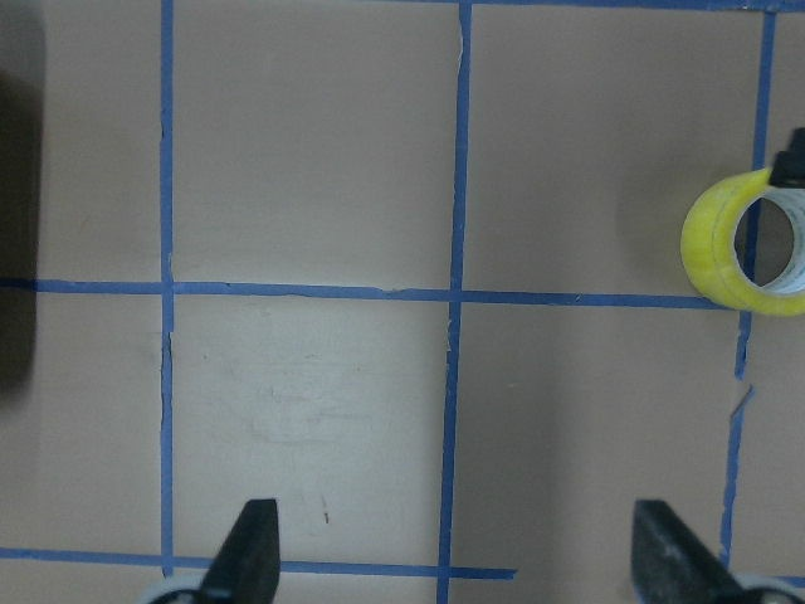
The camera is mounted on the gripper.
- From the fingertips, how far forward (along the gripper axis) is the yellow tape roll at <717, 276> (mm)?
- 291 millimetres
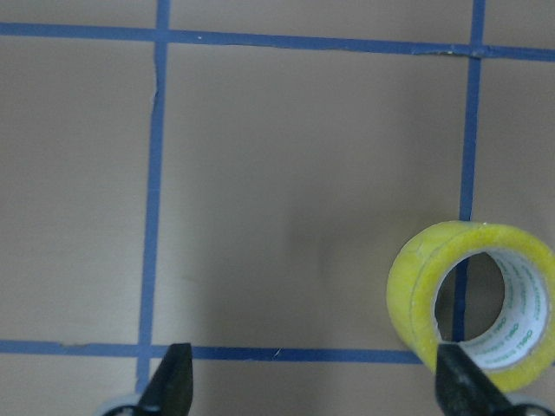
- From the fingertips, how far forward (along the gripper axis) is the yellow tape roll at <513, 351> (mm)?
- 118 millimetres
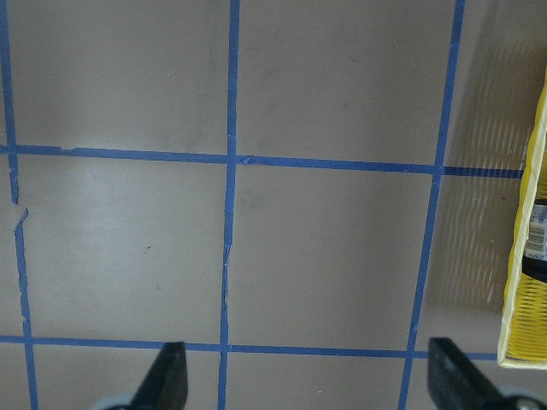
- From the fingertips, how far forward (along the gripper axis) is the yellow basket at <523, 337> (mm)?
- 307 millimetres
